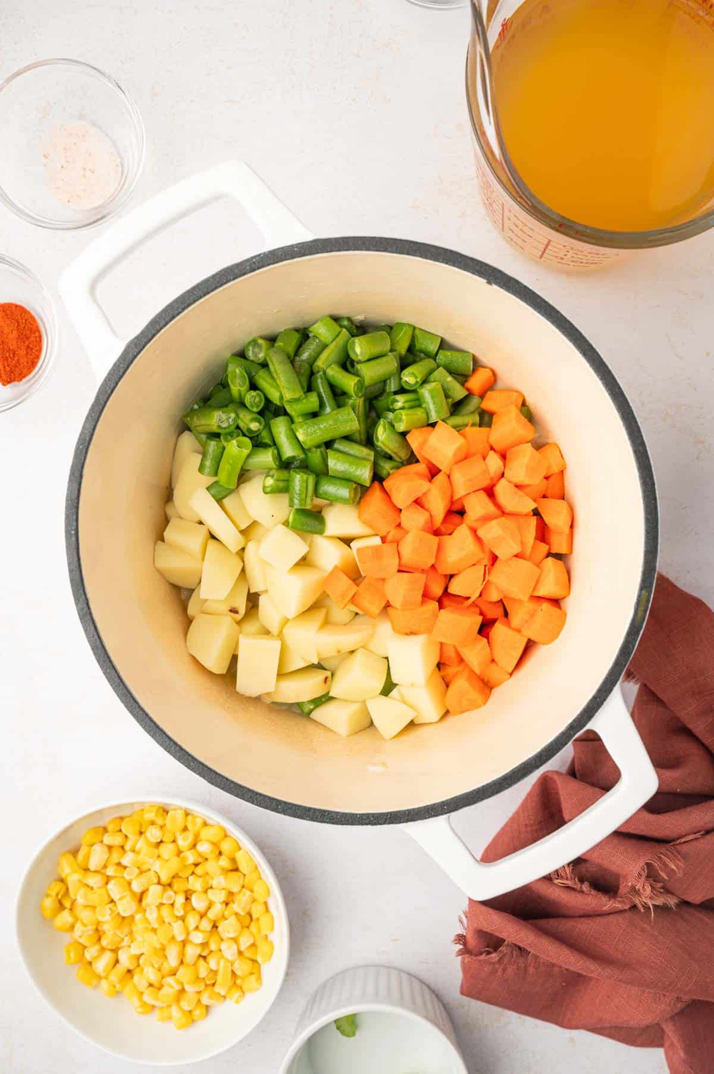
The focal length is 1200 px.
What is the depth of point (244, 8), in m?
0.61
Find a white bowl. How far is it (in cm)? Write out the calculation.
Position in the image: (117, 1011)
Edge pixels: (21, 888), (250, 1030)
Apparent size = √((250 − 21)² + (1030 − 888)²) = 269 px
True size ≈ 13.9 cm
Distance = focal length × true size / apparent size = 1200 × 13.9 / 269 = 62.0 cm
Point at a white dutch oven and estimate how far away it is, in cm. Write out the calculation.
Position in the image: (157, 609)
Edge pixels: (130, 217), (581, 851)
Apparent size = √((581 − 130)² + (851 − 217)²) = 778 px
True size ≈ 33.4 cm
Distance = focal length × true size / apparent size = 1200 × 33.4 / 778 = 51.5 cm
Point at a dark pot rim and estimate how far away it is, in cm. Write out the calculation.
Position in the image: (489, 279)
Edge pixels: (77, 447), (648, 597)
Apparent size = √((648 − 77)² + (597 − 447)²) = 590 px
True size ≈ 24.1 cm
Distance = focal length × true size / apparent size = 1200 × 24.1 / 590 = 49.0 cm
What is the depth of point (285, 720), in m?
0.57
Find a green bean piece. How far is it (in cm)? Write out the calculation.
Position in the image: (326, 427)
Edge pixels: (276, 440), (357, 417)
Apparent size = √((357 − 276)² + (440 − 417)²) = 84 px
True size ≈ 3.8 cm
Distance = focal length × true size / apparent size = 1200 × 3.8 / 84 = 54.3 cm
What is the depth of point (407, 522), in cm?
55.1
